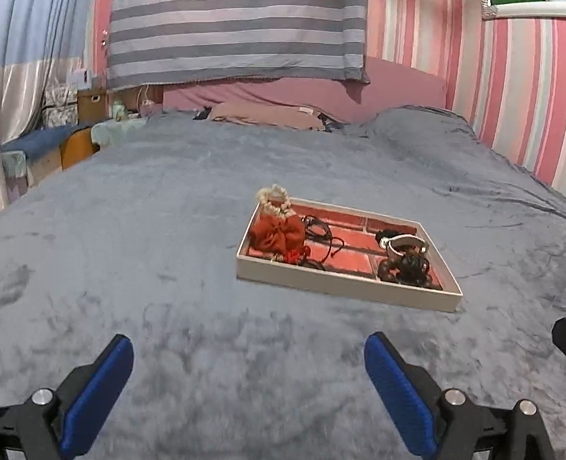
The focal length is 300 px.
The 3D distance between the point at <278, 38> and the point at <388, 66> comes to 77.6 cm.
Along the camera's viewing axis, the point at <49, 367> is 20.6 cm out.
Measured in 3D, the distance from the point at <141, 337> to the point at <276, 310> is 15.8 cm.
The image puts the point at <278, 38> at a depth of 162.4 cm.
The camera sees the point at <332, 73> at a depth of 174.7 cm.
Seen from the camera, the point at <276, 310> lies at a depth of 34.4 cm.
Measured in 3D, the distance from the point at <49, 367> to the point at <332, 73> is 200.8 cm.
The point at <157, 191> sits 61.9 cm from the camera.
